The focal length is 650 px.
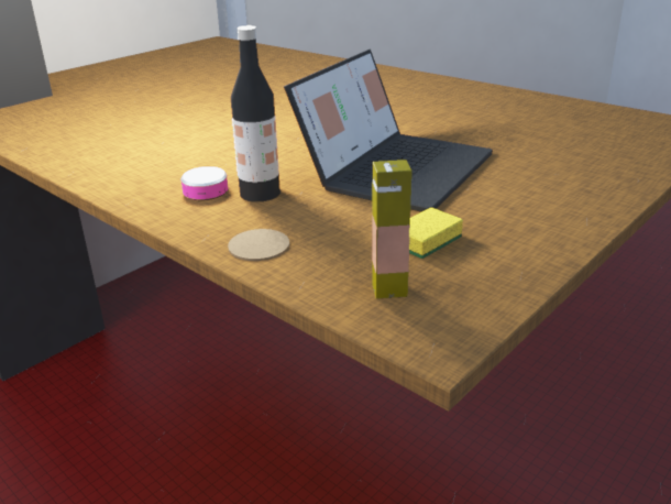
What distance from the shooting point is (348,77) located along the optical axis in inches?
51.51

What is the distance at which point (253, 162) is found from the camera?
3.741 ft

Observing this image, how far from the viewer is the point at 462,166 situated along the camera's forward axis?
1.27 meters

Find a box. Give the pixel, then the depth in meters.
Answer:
(391,228), 0.846 meters

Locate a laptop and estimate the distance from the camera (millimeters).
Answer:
[369, 132], 1344 millimeters

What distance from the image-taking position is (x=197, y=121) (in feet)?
5.24

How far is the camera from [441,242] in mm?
1010

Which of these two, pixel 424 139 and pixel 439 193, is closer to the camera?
pixel 439 193

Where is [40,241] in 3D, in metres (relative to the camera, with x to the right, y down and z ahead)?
(-0.899, -0.032, 1.957)

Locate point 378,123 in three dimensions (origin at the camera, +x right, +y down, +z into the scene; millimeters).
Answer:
(92, -272, 1378)

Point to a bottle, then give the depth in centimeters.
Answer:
(254, 126), 110.7 centimeters

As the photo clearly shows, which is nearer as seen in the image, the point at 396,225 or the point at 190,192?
the point at 396,225

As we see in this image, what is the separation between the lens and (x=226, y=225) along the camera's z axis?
3.616ft

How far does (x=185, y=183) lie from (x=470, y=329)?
0.61 meters

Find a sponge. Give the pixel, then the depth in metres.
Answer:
[432,232], 0.995 metres

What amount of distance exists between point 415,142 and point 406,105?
312mm

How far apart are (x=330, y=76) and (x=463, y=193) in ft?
1.13

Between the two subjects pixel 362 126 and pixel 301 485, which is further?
pixel 301 485

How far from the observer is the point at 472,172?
1.26 m

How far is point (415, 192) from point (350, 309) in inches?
14.51

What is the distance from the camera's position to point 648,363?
2049mm
